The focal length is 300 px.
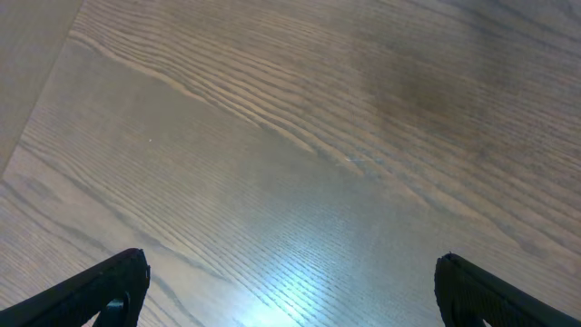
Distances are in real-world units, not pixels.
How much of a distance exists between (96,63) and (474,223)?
54.4 centimetres

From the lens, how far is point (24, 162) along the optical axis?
45.9 cm

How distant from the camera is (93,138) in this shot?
0.428 metres

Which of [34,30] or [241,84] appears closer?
[241,84]

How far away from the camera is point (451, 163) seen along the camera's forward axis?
301 mm

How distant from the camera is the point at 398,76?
1.066ft

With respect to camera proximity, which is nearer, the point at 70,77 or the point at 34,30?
the point at 70,77

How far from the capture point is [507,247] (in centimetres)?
28.0

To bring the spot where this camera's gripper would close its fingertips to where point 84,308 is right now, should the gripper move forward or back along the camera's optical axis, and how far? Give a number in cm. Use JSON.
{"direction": "back", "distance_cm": 2.7}

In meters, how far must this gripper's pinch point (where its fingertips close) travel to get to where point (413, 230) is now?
0.246

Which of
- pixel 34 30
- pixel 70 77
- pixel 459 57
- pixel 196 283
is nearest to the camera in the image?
pixel 459 57

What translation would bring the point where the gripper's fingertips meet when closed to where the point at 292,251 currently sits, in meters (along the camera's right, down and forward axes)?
(0.001, 0.065, 0.239)

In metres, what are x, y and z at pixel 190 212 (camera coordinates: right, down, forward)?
(-0.130, 0.061, 0.374)

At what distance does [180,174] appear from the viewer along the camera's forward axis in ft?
1.258

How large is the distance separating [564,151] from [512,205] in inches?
2.73

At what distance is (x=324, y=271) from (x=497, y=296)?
0.270 meters

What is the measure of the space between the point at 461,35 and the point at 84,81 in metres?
0.515

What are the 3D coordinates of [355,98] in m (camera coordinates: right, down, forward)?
(0.072, -0.074, 0.335)

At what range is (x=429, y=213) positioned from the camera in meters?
0.301

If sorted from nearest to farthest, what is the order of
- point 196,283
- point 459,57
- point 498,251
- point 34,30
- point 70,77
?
1. point 498,251
2. point 459,57
3. point 196,283
4. point 70,77
5. point 34,30

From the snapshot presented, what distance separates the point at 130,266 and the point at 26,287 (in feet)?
1.667

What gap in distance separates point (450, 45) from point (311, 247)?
10.47 inches

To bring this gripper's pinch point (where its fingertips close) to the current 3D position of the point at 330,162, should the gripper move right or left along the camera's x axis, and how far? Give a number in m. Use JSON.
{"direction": "right", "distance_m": 0.044}

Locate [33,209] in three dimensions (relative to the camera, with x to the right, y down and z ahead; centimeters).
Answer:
(-39.4, 6.9, 44.3)

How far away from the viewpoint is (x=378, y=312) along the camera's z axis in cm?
30.4

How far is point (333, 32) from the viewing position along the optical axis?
0.350 meters

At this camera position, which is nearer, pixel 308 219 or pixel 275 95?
pixel 308 219
